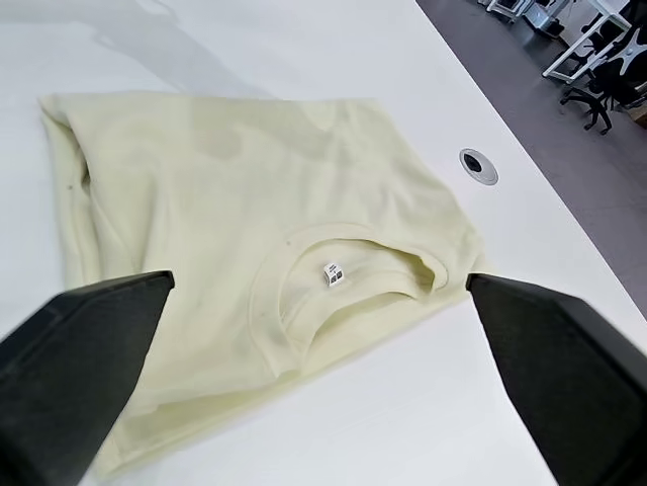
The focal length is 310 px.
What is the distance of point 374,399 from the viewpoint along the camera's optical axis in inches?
7.89

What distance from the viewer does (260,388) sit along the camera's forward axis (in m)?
0.175

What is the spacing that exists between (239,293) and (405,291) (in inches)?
5.08

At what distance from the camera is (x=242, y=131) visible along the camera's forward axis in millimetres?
265

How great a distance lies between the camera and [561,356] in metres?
0.061

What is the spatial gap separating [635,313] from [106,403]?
1.740 feet

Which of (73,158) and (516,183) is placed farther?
(516,183)

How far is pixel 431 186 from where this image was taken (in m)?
0.327

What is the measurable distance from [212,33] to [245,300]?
295 mm

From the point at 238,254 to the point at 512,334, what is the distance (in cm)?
16.4

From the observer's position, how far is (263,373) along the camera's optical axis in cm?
17.4

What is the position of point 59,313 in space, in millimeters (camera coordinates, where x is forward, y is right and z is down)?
(59, -51, 10)

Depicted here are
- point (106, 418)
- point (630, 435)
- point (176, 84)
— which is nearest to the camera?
point (630, 435)

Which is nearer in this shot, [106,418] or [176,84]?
[106,418]

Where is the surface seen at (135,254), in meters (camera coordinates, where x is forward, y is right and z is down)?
(0.180, -0.109, -0.003)

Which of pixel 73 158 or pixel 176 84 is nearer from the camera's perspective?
pixel 73 158

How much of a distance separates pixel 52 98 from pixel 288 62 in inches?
8.89

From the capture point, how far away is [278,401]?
0.178 metres

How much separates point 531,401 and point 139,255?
0.194 meters

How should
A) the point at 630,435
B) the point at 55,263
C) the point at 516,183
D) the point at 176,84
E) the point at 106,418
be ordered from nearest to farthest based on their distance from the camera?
the point at 630,435 < the point at 106,418 < the point at 55,263 < the point at 176,84 < the point at 516,183

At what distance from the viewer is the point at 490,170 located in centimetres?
39.9

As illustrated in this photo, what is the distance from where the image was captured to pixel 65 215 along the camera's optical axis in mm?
179

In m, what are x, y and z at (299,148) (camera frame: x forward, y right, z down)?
(0.281, -0.021, -0.102)
